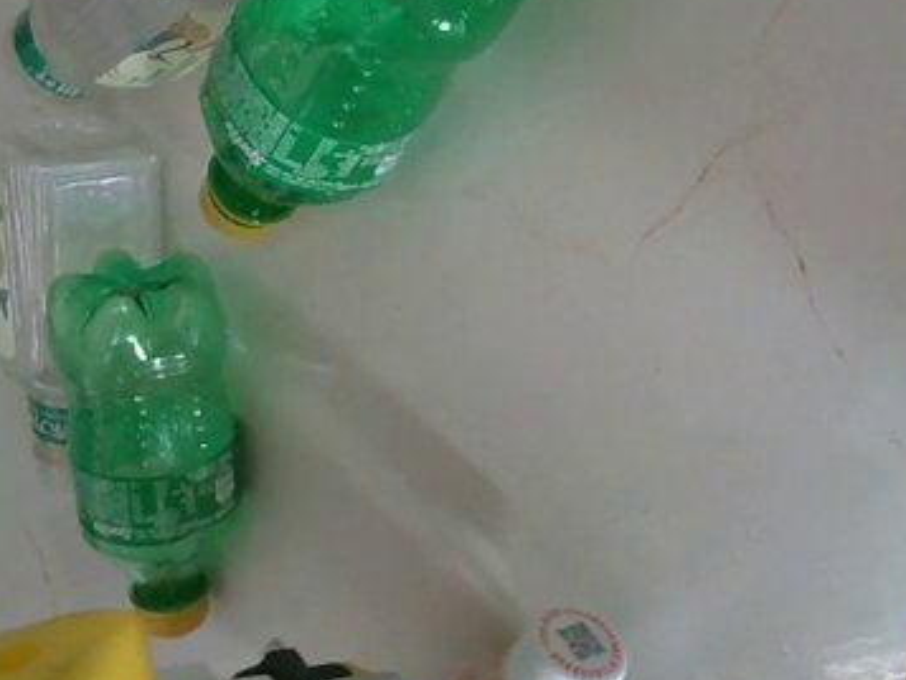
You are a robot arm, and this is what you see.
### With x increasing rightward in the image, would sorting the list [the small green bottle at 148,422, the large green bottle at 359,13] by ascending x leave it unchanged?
yes

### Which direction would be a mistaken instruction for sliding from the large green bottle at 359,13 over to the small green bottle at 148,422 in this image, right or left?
right

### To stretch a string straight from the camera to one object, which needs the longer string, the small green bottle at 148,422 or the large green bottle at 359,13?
the small green bottle

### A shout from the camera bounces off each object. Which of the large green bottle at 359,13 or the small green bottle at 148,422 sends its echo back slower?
the small green bottle

